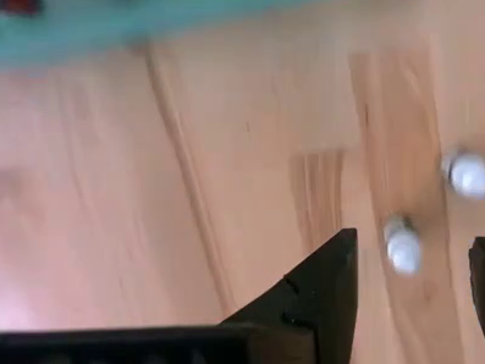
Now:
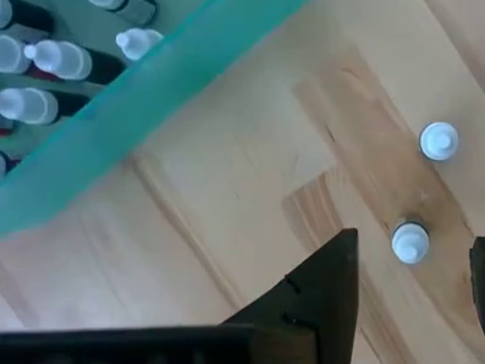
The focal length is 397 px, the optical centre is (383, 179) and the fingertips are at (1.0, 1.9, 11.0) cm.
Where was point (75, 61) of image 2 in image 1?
out of view
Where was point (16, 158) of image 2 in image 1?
out of view
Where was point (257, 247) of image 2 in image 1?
[248, 190]
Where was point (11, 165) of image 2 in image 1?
[12, 1]
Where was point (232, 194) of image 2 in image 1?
[244, 130]
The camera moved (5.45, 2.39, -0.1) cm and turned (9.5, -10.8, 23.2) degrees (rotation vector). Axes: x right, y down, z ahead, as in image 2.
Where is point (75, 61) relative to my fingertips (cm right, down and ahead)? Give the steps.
Match in image 1: out of view, so can't triangulate
Depth ≈ 19.1 cm
Right of the camera ≈ -15.1 cm
Down from the camera ≈ -5.8 cm
From the fingertips = (right, down, depth) - fingertips = (-15.1, -5.8, 19.1) - (1.0, 1.9, 11.0) = (-16.1, -7.7, 8.1) cm
Between the fingers? no
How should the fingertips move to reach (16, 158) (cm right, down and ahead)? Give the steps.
Match in image 1: out of view, so can't triangulate
Depth ≈ 22.1 cm
Right of the camera ≈ -20.7 cm
Down from the camera ≈ -1.2 cm
From the fingertips = (right, down, depth) - fingertips = (-20.7, -1.2, 22.1) - (1.0, 1.9, 11.0) = (-21.7, -3.1, 11.1) cm
Between the fingers? no
